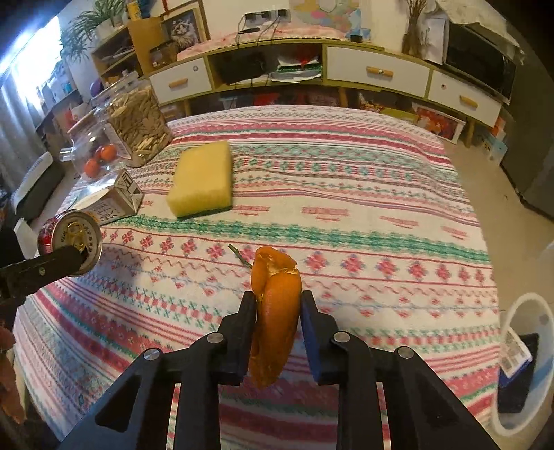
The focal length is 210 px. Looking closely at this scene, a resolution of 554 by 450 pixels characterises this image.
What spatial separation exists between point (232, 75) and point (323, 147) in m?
0.933

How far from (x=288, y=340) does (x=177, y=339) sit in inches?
3.54

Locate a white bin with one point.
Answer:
[526, 360]

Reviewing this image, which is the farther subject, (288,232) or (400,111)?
(400,111)

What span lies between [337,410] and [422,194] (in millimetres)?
212

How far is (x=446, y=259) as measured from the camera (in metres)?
0.145

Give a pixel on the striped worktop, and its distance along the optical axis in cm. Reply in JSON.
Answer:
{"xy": [346, 194], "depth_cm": 19.2}

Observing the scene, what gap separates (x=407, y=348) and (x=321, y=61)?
1033 millimetres

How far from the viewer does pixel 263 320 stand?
10.1 centimetres

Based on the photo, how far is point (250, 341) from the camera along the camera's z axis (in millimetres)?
82

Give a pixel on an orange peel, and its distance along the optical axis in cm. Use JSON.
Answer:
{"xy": [274, 318], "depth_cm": 10.0}

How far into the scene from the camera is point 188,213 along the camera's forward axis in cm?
19.0

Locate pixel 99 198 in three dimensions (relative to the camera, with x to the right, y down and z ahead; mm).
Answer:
(-195, -49, 168)

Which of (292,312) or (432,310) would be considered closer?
(292,312)

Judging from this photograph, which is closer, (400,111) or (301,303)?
(301,303)

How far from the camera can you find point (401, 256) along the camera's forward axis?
5.99 inches

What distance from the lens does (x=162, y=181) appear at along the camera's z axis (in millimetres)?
233

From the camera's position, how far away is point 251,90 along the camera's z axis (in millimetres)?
820

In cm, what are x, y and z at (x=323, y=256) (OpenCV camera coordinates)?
(3.5, 1.0, 16.1)

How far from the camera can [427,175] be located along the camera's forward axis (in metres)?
0.202
